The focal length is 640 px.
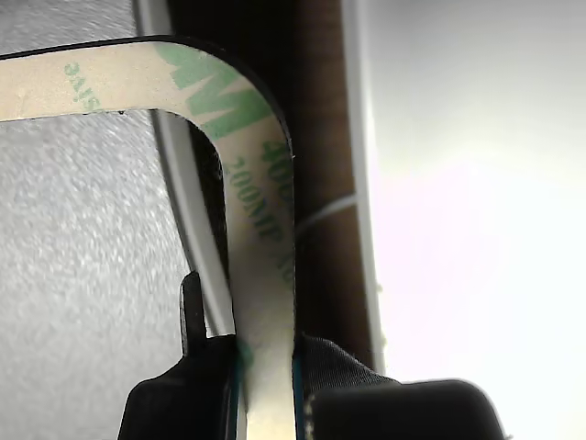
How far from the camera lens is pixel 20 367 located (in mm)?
178

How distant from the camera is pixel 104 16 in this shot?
127 mm

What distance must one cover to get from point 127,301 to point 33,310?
30 millimetres

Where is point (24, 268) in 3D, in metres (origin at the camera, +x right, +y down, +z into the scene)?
(-0.074, 0.013, 0.159)

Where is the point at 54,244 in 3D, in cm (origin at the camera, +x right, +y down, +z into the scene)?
(-6.3, 0.6, 15.6)

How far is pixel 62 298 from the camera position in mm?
165

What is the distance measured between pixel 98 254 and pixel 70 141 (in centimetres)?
3.3

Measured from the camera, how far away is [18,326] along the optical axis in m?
0.169

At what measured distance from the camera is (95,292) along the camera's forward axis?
165 mm

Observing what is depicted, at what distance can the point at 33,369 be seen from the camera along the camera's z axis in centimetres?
17.8

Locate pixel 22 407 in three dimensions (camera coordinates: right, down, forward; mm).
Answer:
(-92, 63, 186)

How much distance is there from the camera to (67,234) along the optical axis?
15.4cm

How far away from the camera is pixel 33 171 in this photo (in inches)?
5.66

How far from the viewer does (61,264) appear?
0.522 ft
